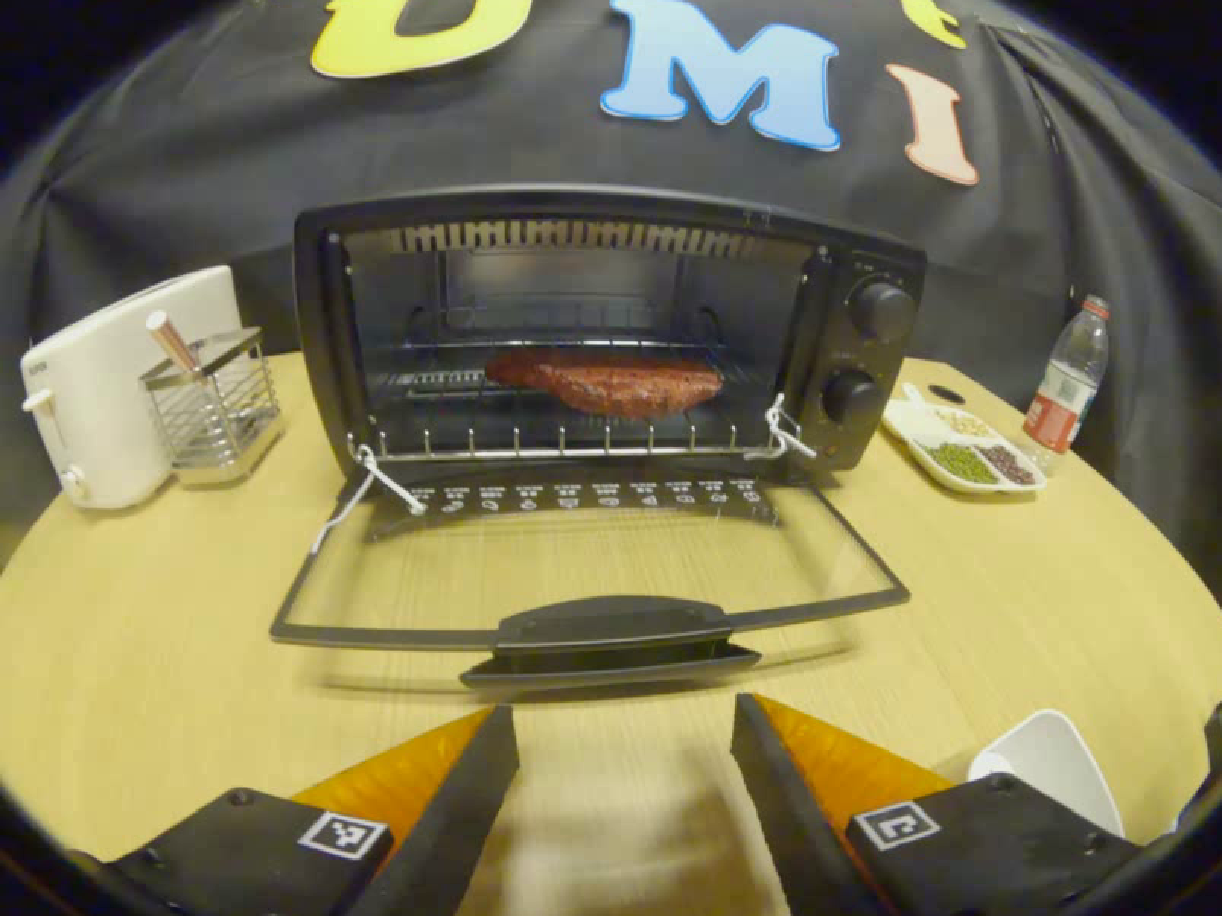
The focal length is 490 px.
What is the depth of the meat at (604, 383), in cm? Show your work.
True span ≈ 13.8 cm
Edges: (485, 374), (716, 393)
Apparent span = √((716 - 485)² + (393 - 374)²) = 232 px
Depth = focal length · true span / apparent span = 490 · 13.8 / 232 = 29.1 cm
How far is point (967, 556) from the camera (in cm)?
28.3
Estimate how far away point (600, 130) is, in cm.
45.3
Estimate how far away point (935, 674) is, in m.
0.20
